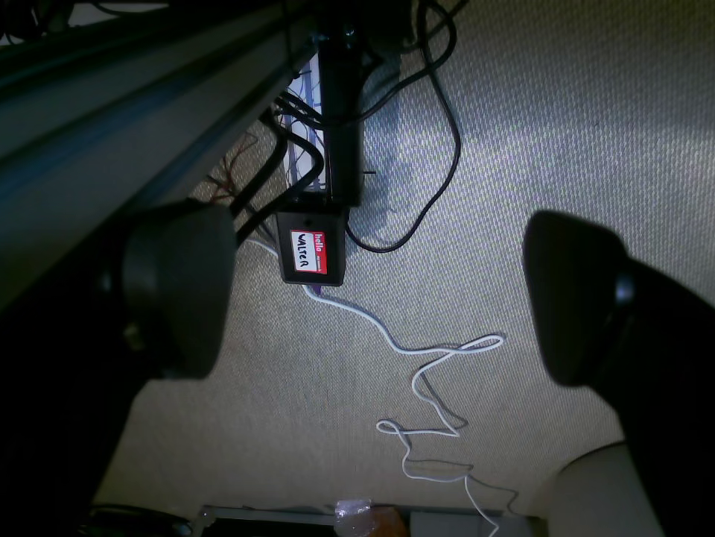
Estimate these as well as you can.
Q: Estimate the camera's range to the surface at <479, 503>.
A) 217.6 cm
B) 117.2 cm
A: B
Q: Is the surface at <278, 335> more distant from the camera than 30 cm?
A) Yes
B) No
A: A
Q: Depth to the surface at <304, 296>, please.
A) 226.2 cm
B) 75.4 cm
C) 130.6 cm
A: B
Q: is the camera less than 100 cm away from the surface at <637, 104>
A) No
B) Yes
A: B
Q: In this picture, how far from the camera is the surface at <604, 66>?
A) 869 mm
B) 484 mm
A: B
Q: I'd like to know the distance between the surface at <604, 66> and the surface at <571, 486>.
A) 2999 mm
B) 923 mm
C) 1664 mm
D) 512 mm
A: B
